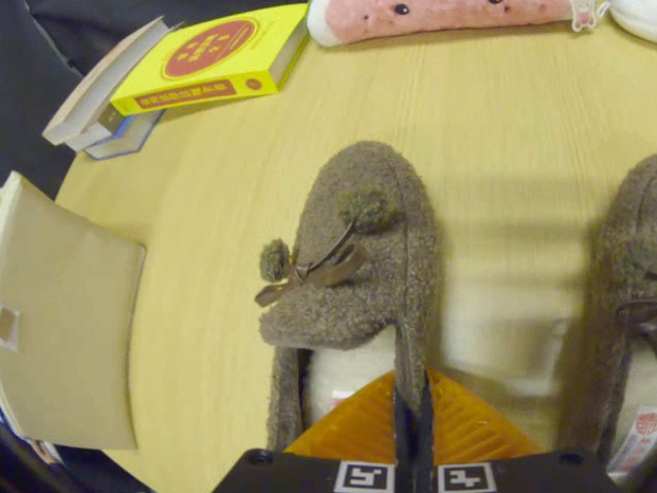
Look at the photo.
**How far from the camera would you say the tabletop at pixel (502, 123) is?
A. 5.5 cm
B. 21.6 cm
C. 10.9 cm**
B.

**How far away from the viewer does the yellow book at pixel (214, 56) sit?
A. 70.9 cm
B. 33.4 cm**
B.

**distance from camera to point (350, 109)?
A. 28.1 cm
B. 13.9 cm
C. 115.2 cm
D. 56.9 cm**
A.

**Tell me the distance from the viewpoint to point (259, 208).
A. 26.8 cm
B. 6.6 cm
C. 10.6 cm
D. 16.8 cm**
A.

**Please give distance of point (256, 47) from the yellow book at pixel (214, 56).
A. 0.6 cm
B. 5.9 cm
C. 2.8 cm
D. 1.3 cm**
B.

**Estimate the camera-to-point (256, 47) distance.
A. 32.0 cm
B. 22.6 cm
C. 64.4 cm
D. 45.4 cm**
A.

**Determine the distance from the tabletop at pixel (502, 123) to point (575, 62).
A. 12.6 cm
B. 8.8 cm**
A.

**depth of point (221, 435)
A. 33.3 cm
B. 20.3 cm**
B.

